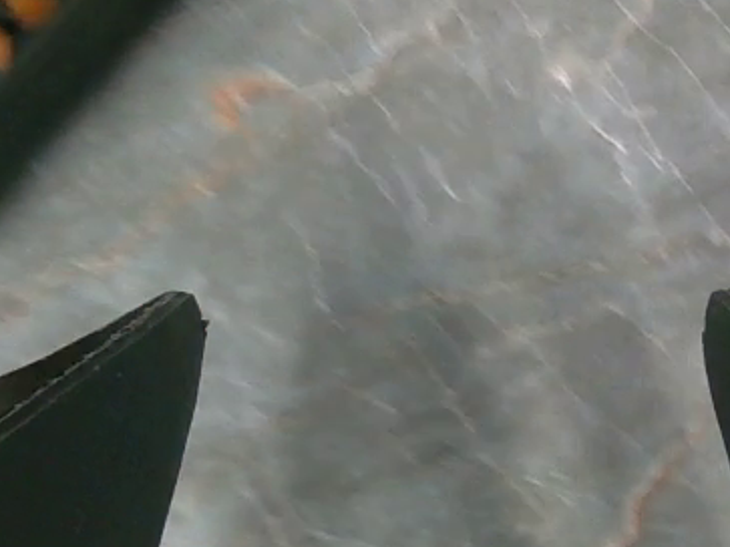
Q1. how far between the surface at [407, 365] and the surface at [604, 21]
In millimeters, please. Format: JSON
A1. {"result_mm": 99}

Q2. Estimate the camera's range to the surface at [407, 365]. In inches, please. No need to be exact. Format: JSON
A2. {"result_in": 8}

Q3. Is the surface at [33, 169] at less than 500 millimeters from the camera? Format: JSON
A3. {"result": true}

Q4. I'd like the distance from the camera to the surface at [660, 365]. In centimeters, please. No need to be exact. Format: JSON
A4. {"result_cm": 19}

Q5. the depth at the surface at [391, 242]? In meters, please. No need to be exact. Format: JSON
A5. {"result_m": 0.20}

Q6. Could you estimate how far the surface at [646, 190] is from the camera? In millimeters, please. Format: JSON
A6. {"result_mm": 199}

